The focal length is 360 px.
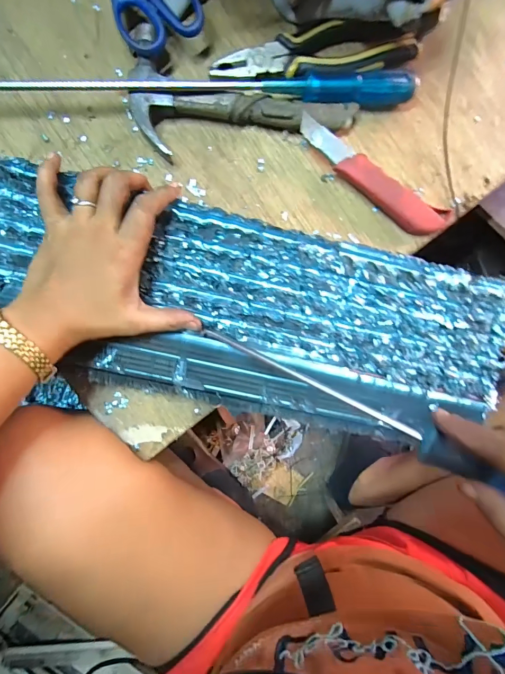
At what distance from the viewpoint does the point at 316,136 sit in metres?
0.33

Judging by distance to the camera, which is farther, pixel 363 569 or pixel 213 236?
pixel 363 569

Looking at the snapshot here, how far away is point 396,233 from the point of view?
354 millimetres

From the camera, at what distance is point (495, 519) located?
20.7 cm

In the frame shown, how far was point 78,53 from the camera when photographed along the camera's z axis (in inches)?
13.21

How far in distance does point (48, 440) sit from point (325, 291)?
264 mm

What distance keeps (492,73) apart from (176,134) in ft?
1.01

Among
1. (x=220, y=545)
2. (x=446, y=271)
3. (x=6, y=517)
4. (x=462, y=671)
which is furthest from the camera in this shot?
(x=220, y=545)

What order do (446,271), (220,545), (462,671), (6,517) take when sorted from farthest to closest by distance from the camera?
1. (220,545)
2. (446,271)
3. (6,517)
4. (462,671)

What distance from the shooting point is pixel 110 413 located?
1.141 ft

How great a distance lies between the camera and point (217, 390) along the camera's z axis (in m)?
0.33

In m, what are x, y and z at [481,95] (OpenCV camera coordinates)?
(0.222, -0.234, 0.352)

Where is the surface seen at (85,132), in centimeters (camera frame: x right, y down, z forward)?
(-15.5, -19.0, 33.8)

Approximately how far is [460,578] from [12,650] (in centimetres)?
76.5

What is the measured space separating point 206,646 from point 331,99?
52.3 centimetres

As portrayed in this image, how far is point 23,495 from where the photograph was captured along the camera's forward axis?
0.921 ft

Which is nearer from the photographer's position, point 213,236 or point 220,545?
point 213,236

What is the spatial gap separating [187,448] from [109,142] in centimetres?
46.5

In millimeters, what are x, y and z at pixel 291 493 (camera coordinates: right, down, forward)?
(74, 296, 690)

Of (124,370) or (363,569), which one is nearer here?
(124,370)

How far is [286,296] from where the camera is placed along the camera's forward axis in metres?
0.32

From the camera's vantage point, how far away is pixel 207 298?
32.3cm

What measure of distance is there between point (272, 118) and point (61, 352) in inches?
10.64
